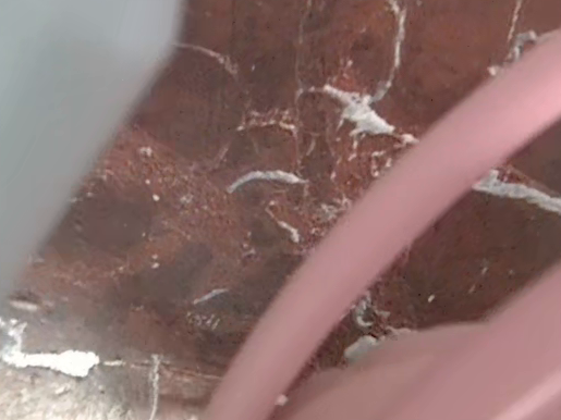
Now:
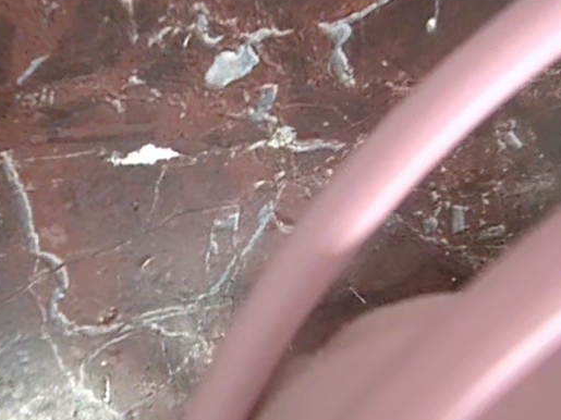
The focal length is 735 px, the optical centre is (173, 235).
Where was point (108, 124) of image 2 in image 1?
hidden
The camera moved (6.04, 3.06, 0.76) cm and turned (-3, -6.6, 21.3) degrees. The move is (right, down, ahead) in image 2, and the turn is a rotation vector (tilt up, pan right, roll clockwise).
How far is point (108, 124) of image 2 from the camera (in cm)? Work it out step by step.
In image 1: hidden, so can't triangulate
Depth by eye ~ 16.6 cm
